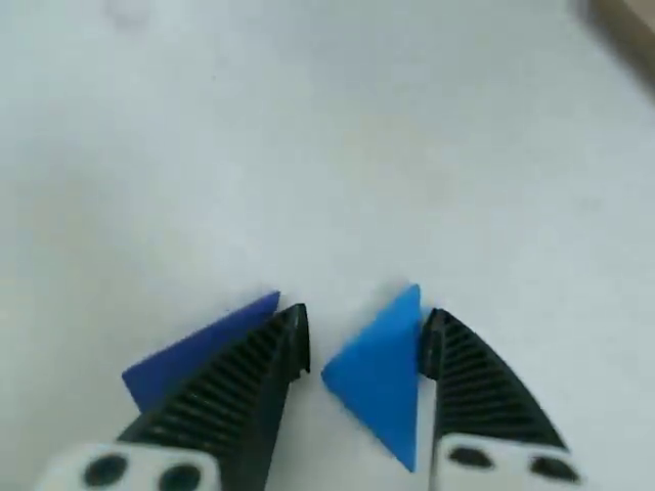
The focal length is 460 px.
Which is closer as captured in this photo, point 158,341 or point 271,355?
point 271,355

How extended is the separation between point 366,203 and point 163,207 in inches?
2.22

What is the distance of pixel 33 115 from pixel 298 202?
7.6 centimetres

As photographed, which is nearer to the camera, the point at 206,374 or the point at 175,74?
the point at 206,374

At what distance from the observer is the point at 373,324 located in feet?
0.396

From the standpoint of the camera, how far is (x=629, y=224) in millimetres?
118

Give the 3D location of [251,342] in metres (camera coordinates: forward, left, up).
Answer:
(0.108, 0.016, -0.024)

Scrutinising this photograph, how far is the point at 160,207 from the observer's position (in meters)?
0.129

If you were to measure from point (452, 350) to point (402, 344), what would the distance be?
0.017 m

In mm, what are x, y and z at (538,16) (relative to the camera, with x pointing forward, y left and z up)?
(116, -54, 55)

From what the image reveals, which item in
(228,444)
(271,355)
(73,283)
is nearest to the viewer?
(228,444)

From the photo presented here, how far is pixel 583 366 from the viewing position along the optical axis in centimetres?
12.4

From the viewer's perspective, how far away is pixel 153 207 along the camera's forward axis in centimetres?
12.9

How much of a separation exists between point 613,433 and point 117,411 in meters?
0.139

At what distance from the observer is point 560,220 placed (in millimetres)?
120

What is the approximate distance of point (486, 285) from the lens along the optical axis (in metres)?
0.123

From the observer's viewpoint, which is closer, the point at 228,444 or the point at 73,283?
the point at 228,444

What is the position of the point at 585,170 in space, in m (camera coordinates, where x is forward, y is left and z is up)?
(0.118, -0.067, 0.017)

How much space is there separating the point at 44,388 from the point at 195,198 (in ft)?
0.239

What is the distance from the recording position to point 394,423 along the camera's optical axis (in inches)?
4.72

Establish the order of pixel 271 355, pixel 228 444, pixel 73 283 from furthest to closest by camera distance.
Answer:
pixel 73 283 > pixel 271 355 > pixel 228 444

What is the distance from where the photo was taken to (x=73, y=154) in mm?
128

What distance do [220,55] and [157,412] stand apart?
0.291 ft
